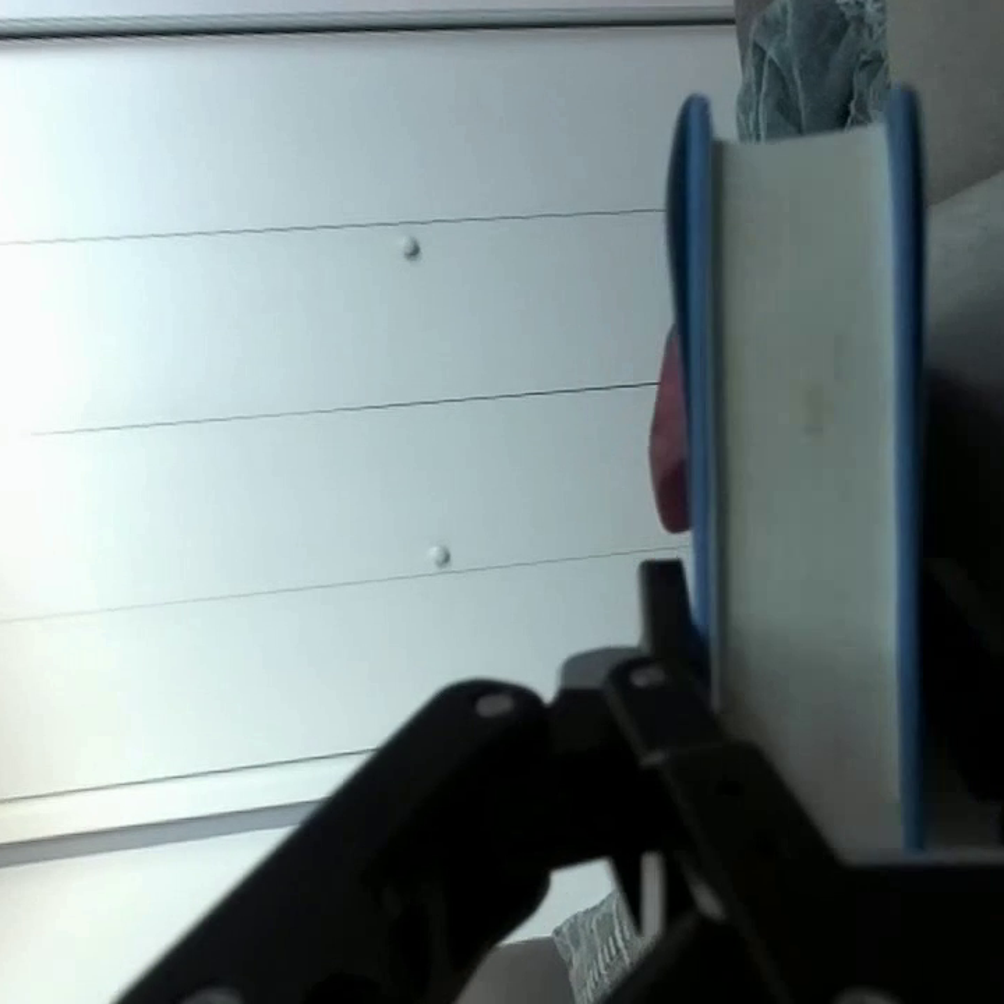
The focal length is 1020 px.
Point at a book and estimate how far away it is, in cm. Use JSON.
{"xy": [794, 211], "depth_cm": 14.0}
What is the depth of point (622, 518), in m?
2.366
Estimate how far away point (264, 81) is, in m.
2.099
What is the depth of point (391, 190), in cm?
217.8
